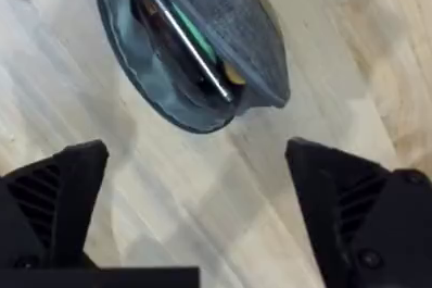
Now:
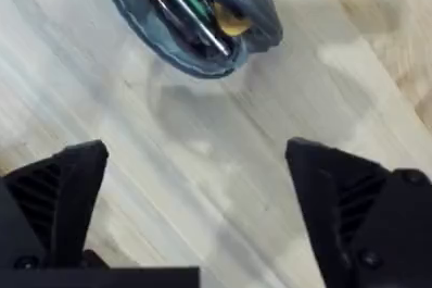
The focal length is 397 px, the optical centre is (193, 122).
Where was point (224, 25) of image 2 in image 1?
[230, 72]
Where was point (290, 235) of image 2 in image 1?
[261, 256]
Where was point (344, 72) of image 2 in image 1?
[344, 126]
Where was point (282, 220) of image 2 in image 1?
[258, 242]
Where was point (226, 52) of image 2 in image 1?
[228, 98]
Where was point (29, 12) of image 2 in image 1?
[25, 15]
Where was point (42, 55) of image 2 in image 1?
[36, 61]
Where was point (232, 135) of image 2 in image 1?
[222, 164]
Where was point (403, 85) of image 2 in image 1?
[399, 146]
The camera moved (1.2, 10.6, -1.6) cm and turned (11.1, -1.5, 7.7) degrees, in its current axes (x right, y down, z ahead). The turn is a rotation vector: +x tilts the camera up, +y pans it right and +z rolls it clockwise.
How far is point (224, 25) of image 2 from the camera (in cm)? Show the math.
Same point in image 1: (230, 72)
Lens distortion: small
Corrected for the turn = (230, 72) rotated by (-11.1, 1.5, -7.7) degrees = (238, 144)
Parallax in y = 144 − 25 = 119 px
Pixels from centre = 144 − 122 = 22 px
Depth = (focal length × move down − pixels from centre × move ahead) ÷ parallax = (397 × 10.6 − 22 × (-1.6)) ÷ 119 = (4208.2 − (-35.2)) ÷ 119 = 4243.4 ÷ 119 = 35.7 cm
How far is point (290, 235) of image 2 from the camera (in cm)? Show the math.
Same point in image 1: (261, 256)
Lens distortion: small
Corrected for the turn = (261, 256) rotated by (-11.1, 1.5, -7.7) degrees = (303, 337)
Parallax in y = 337 − 235 = 102 px
Pixels from centre = 337 − 122 = 215 px
Depth = (focal length × move down − pixels from centre × move ahead) ÷ parallax = (397 × 10.6 − 215 × (-1.6)) ÷ 102 = (4208.2 − (-344)) ÷ 102 = 4552.2 ÷ 102 = 44.6 cm
